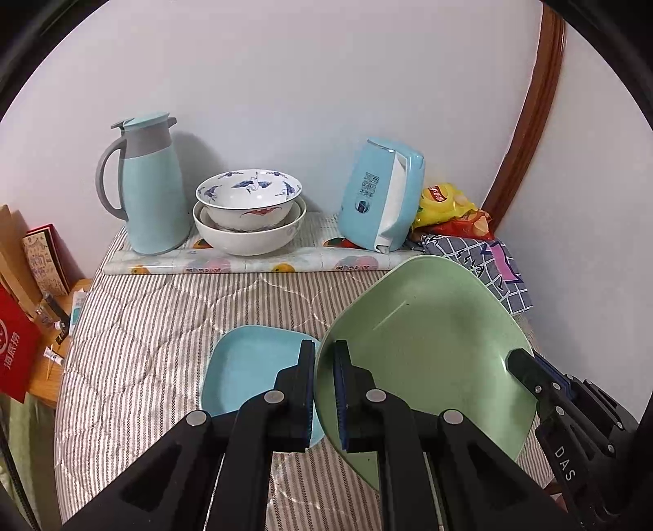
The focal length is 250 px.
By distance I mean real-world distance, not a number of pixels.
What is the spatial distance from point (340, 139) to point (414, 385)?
479mm

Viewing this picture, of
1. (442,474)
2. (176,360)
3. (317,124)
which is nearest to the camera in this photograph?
(442,474)

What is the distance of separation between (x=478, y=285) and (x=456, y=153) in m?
0.544

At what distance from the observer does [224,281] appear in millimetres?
377

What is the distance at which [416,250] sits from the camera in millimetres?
483

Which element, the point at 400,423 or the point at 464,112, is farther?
the point at 464,112

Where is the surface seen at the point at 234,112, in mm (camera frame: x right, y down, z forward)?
(-165, -319, 366)

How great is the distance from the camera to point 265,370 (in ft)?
0.940

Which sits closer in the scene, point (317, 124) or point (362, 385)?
point (362, 385)

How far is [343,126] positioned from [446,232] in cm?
32.7

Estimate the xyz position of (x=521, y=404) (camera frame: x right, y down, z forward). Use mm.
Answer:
(141, 86, 120)

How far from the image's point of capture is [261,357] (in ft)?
0.969

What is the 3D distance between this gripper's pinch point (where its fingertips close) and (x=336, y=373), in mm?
34

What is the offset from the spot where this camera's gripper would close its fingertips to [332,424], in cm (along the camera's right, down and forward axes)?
(0.5, 3.1, -2.5)

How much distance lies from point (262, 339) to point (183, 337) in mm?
117

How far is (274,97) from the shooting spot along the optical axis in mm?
364

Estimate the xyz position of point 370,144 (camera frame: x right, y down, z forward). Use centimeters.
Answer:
(8.4, -24.4, 38.7)

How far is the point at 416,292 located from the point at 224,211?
0.956ft

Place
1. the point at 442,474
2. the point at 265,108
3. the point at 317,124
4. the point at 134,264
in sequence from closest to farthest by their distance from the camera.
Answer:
the point at 442,474, the point at 134,264, the point at 265,108, the point at 317,124

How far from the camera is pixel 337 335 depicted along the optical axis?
0.394 ft

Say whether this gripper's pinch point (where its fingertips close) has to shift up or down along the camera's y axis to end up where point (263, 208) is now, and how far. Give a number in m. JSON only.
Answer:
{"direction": "up", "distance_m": 0.142}

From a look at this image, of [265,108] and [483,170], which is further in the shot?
[483,170]

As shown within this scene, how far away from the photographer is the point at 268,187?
0.462 m

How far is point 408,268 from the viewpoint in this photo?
5.80 inches

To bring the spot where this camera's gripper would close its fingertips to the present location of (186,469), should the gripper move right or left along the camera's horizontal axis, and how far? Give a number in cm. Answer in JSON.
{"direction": "left", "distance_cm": 3.4}

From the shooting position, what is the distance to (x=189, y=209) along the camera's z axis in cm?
46.1

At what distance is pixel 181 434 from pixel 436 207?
0.581m
